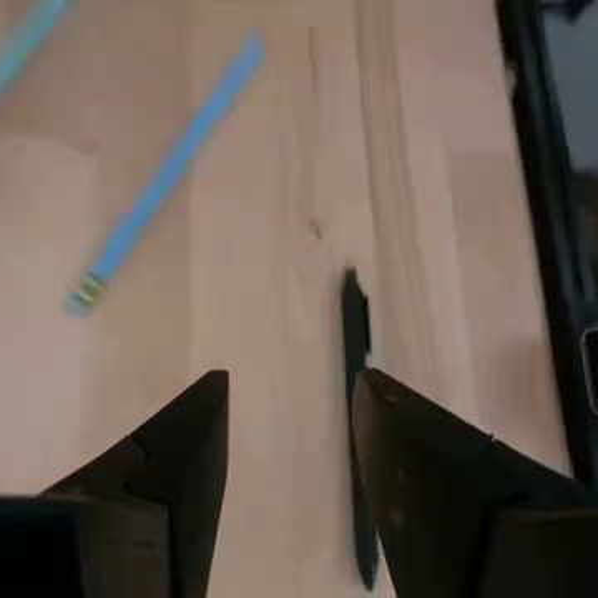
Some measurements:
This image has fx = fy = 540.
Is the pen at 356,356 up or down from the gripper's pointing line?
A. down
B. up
A.
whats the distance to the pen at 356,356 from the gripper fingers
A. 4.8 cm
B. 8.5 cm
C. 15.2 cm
C.
